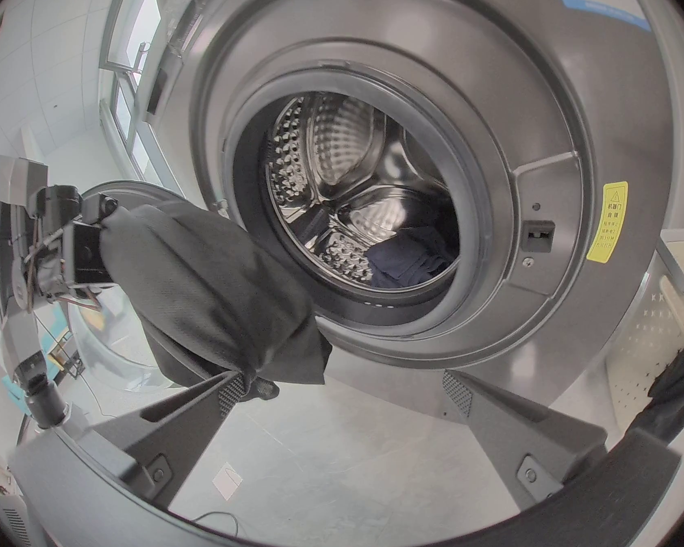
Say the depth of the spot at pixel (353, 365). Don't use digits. Forty-two centimetres
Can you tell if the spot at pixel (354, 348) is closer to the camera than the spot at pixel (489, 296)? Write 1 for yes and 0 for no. 0
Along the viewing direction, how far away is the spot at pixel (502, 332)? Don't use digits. Seventeen centimetres
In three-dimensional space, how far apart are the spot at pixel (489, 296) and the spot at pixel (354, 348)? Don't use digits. Twenty-six centimetres
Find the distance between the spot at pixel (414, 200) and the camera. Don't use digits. Forty-three centimetres
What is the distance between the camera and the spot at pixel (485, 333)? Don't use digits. Nineteen centimetres
